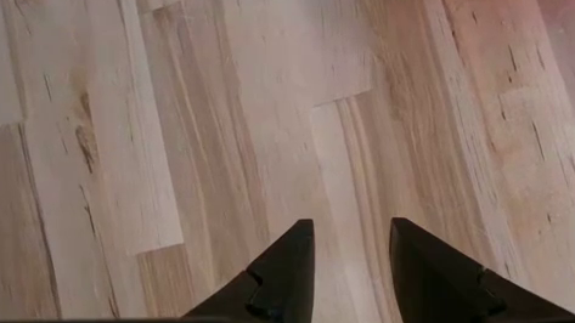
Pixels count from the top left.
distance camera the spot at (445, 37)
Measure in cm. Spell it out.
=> Twenty-one centimetres
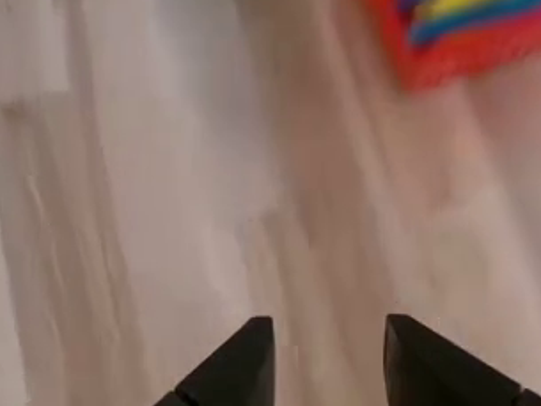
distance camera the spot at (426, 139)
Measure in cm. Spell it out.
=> Twenty-seven centimetres
